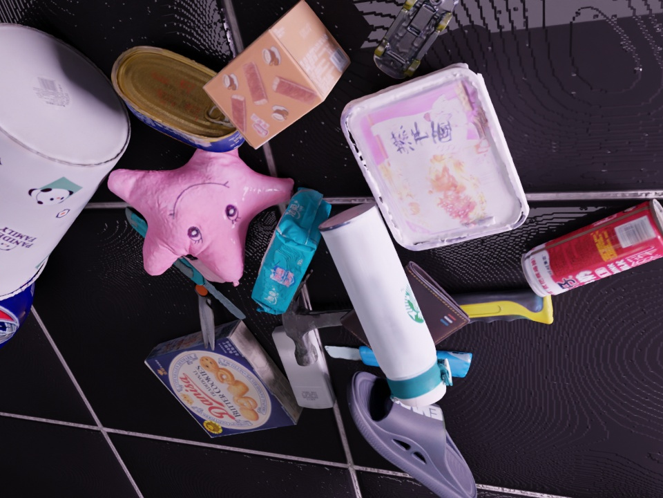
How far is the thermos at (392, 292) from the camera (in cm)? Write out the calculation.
Edge pixels: (346, 210), (429, 405)
Physical size across the line of sight ~ 22.8 cm
Size in the image = sqrt((429 - 346)**2 + (405 - 210)**2) = 212 px
Focal length ~ 630 px
Distance from the camera = focal length * physical size / size in the image = 630 * 22.8 / 212 = 67.8 cm
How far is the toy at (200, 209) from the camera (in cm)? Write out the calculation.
Edge pixels: (108, 187), (293, 187)
Physical size across the line of sight ~ 20.8 cm
Size in the image = 293 - 108 = 185 px
Distance from the camera = focal length * physical size / size in the image = 630 * 20.8 / 185 = 70.8 cm
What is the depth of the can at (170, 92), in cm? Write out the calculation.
Edge pixels: (111, 77), (244, 140)
Physical size across the line of sight ~ 15.4 cm
Size in the image = sqrt((244 - 111)**2 + (140 - 77)**2) = 147 px
Distance from the camera = focal length * physical size / size in the image = 630 * 15.4 / 147 = 66.0 cm
